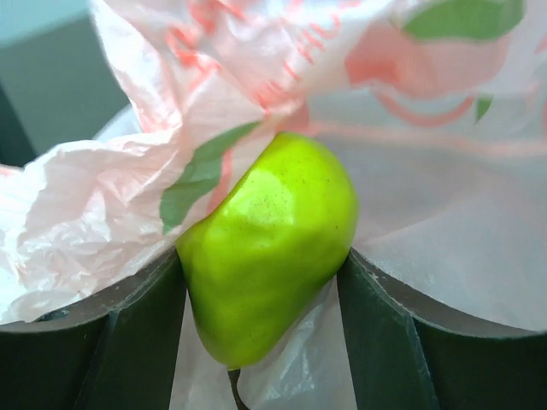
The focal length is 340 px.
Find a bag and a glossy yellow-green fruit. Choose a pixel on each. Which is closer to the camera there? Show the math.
Bag: pixel (470, 200), depth ≈ 22.2 cm
Glossy yellow-green fruit: pixel (261, 256), depth ≈ 10.3 cm
Compare the depths: 10.3 < 22.2
Closer: glossy yellow-green fruit
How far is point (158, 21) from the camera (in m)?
0.10
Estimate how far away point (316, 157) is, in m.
0.11
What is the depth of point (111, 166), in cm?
9.6
